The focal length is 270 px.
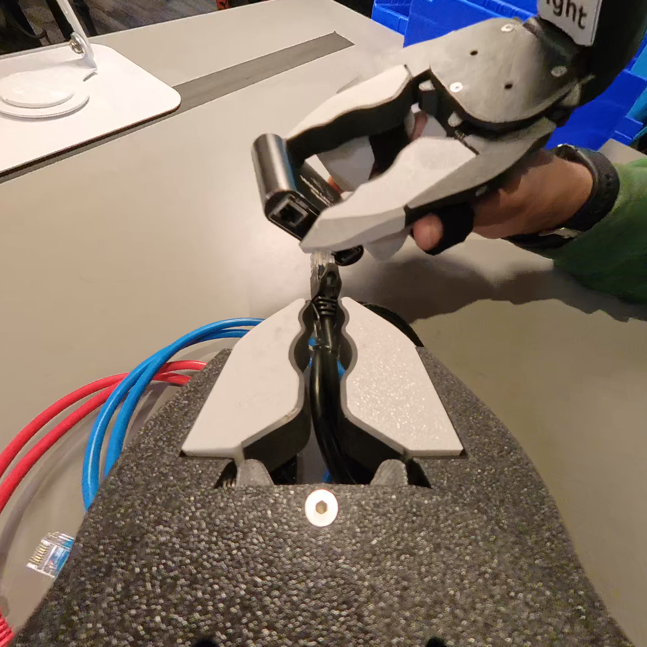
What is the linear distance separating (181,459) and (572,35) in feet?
0.734

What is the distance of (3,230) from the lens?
207 mm

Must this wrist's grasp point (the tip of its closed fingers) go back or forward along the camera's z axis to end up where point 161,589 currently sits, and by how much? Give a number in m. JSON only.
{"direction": "back", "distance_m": 0.103}

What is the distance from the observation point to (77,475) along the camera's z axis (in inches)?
5.84

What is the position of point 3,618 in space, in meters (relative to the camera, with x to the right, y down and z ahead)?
(-0.145, 0.133, 0.123)

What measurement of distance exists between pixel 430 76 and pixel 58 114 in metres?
0.343

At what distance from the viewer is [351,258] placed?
0.183 m

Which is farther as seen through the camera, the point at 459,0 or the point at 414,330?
the point at 459,0

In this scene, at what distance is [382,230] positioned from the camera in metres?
0.138

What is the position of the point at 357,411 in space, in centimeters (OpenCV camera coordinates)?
(0.9, 2.3, 7.2)

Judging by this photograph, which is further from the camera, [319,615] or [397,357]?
[397,357]

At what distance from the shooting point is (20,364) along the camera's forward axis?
0.552 ft

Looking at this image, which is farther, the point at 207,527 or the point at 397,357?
the point at 397,357

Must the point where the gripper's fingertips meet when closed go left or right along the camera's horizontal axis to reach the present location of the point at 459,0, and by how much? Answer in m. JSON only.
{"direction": "right", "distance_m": 0.152}

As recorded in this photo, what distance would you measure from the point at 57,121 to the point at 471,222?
38.5 cm

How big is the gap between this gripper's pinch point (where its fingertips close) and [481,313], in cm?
17.0

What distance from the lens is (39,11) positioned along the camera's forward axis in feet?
6.600

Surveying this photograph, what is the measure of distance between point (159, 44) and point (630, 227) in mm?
564

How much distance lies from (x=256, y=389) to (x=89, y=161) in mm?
314

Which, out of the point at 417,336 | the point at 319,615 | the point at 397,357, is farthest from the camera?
the point at 417,336

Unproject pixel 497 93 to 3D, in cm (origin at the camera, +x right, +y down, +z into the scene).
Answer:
(8.2, -10.8, 12.7)

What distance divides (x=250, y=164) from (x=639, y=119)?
836 mm

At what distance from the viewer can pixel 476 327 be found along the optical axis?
233mm

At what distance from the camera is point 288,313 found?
0.369ft

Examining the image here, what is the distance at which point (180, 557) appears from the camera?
44 millimetres

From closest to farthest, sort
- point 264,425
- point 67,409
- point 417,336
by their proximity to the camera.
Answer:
point 264,425 < point 67,409 < point 417,336

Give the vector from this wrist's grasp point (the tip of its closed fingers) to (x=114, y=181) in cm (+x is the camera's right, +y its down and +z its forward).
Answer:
(-18.9, -11.8, 10.2)
